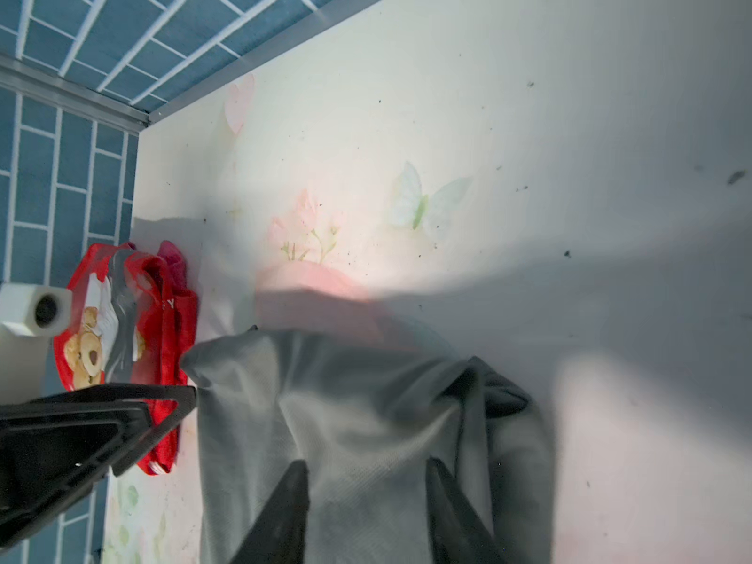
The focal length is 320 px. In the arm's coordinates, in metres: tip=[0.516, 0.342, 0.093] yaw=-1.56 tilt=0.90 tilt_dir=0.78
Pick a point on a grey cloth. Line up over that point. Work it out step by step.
Grey cloth: at (270, 410)
Spot straight below the gripper: (438, 433)
Offset right in the picture ~ -0.115 m
Offset up in the picture ~ -0.006 m (measured parallel to the ground, though from here the point appears above the landing spot)
Picture right, in the arm's axes = (cos(yaw), sin(yaw)) = (cos(-1.56), sin(-1.56)) = (0.011, -1.000)
Picture up, in the arm's axes = (-sin(yaw), cos(yaw)) = (1.000, 0.011)
Move = offset right * picture right + offset up * picture up = -0.115 * (0.011, -1.000) + (-0.006) * (1.000, 0.011) = (-0.007, 0.115) m
Target = tip + move = (0.516, 0.342) + (-0.007, 0.115) = (0.509, 0.457) m
Distance to move = sqrt((-0.007)**2 + 0.115**2) = 0.115 m
Lined up before moving (within 0.02 m)? 0.115 >= 0.02, so no
